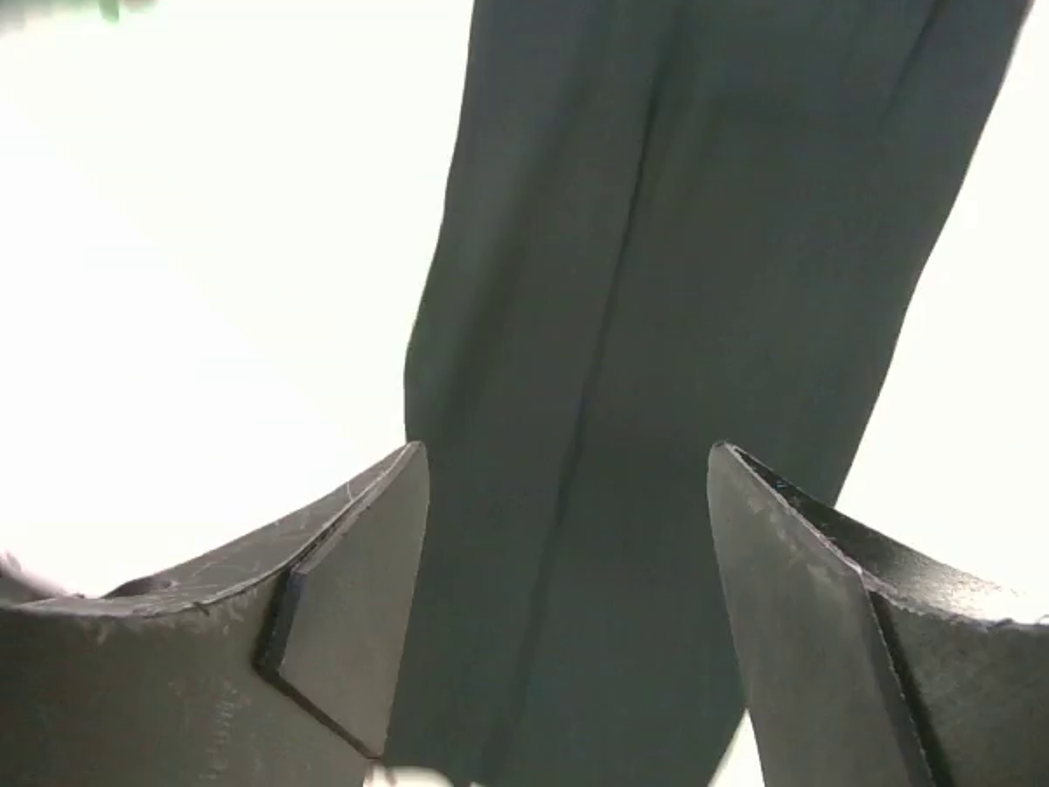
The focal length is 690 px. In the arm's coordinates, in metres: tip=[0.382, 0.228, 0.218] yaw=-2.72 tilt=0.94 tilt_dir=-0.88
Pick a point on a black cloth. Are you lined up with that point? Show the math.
Black cloth: at (711, 157)
Spot straight below the gripper: (709, 422)
Offset right in the picture ~ 0.002 m
Offset up in the picture ~ 0.127 m
Picture right, in the arm's axes = (cos(yaw), sin(yaw)) = (cos(-2.72), sin(-2.72)) = (-0.912, -0.409)
Picture up, in the arm's axes = (-sin(yaw), cos(yaw)) = (0.409, -0.912)
Move = offset right * picture right + offset up * picture up = 0.002 * (-0.912, -0.409) + 0.127 * (0.409, -0.912) = (0.050, -0.117) m
Target = tip + move = (0.382, 0.228) + (0.050, -0.117) = (0.432, 0.111) m
Distance to move = sqrt(0.050**2 + (-0.117)**2) = 0.127 m
Lined up (within 0.02 m)? 0.127 >= 0.02, so no
